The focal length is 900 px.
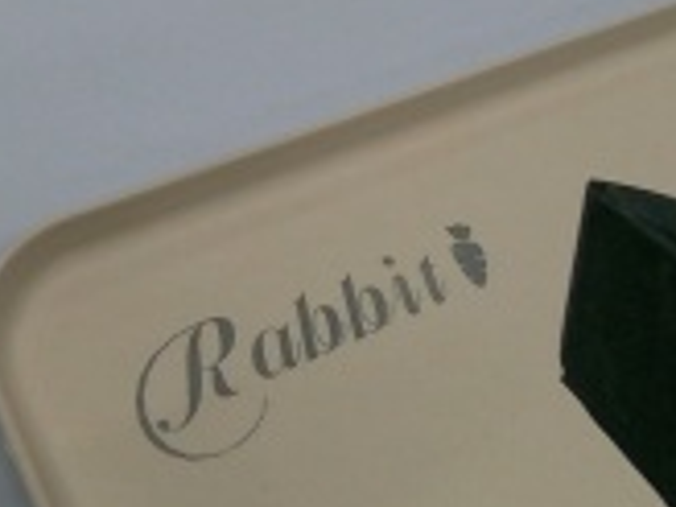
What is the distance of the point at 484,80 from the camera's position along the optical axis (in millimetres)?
283

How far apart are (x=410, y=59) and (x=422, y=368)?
118 millimetres

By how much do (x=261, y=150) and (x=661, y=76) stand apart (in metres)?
0.14

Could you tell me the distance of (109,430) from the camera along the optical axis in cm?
19.6

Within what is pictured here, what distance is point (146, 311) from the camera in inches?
8.53

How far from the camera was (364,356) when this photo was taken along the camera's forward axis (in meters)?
0.22

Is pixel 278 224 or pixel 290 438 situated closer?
pixel 290 438

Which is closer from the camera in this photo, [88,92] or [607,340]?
[607,340]

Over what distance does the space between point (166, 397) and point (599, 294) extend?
12.5 centimetres

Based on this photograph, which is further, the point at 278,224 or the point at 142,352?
the point at 278,224

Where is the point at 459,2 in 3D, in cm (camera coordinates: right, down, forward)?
(4.1, -8.8, 32.2)

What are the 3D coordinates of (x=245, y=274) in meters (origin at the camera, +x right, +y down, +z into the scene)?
(-0.024, 0.005, 0.229)

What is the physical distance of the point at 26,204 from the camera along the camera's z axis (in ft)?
0.77

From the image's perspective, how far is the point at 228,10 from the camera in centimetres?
30.0

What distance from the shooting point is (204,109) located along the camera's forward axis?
0.879 feet

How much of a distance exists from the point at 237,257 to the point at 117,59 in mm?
88

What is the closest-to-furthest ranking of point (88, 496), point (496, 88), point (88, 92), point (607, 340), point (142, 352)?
point (607, 340)
point (88, 496)
point (142, 352)
point (88, 92)
point (496, 88)

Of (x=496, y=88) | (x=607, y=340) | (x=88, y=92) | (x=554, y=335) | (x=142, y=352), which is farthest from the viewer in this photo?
(x=496, y=88)

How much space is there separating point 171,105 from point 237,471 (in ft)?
0.39

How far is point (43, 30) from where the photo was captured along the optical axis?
0.919 ft

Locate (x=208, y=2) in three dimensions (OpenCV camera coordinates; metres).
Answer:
(-0.045, -0.087, 0.302)

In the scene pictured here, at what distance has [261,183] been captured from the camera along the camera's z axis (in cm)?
24.8

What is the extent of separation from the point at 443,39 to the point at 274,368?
0.14m
